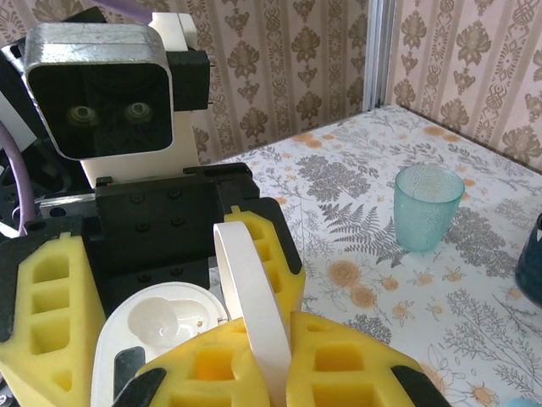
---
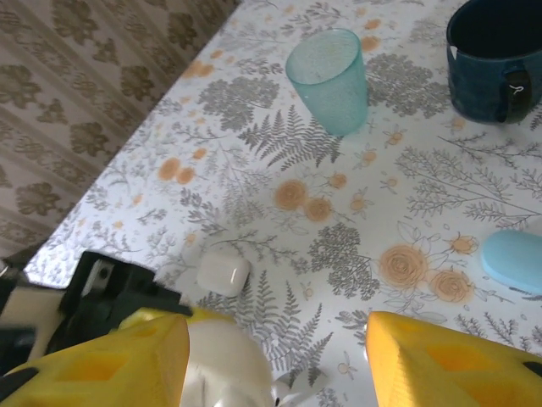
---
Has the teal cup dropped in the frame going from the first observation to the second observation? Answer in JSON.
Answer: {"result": "no"}
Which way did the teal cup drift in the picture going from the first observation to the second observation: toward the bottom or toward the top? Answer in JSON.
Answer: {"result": "toward the top"}
